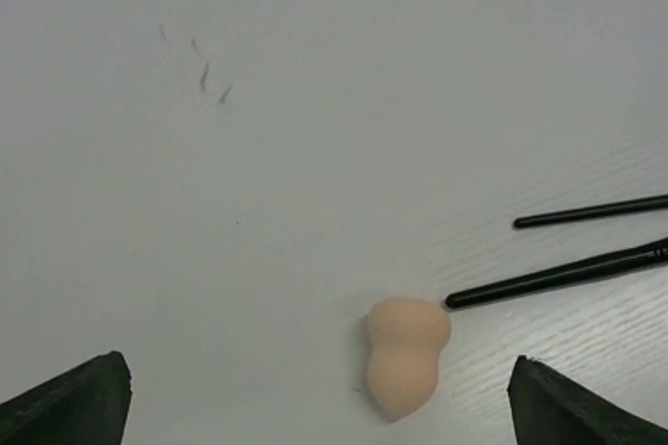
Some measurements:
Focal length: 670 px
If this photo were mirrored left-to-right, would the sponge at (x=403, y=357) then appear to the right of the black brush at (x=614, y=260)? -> Yes.
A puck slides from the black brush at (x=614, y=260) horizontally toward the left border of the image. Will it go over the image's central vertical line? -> Yes.
